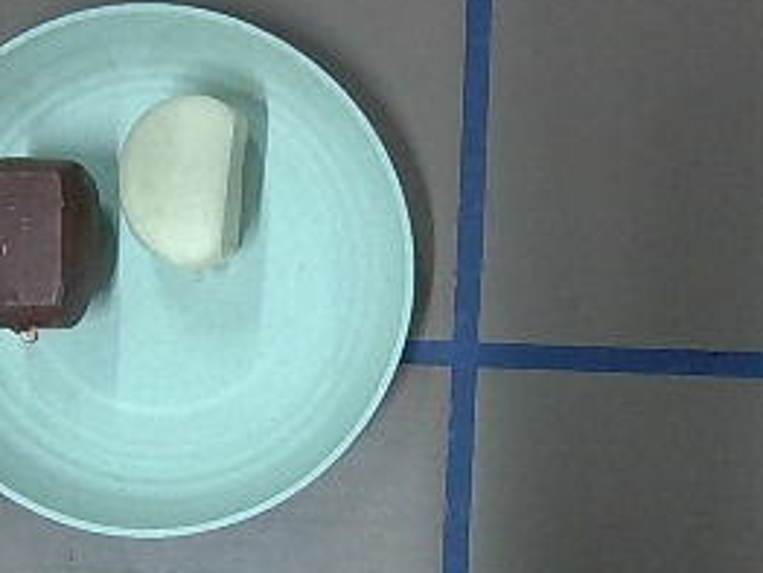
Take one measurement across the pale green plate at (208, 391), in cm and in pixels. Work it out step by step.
Physical size ~ 19.9 cm
Edges: (148, 7), (148, 536)
Size in pixels = 536 - 7 = 529 px
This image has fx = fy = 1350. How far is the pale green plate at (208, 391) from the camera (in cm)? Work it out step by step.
Depth = focal length * physical size / size in pixels = 1350 * 19.9 / 529 = 50.8 cm
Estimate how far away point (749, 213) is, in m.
0.527
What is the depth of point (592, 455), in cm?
53.0
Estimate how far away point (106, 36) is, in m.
0.511
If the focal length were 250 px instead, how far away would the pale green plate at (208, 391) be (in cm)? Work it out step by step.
Depth = focal length * physical size / size in pixels = 250 * 19.9 / 529 = 9.4 cm
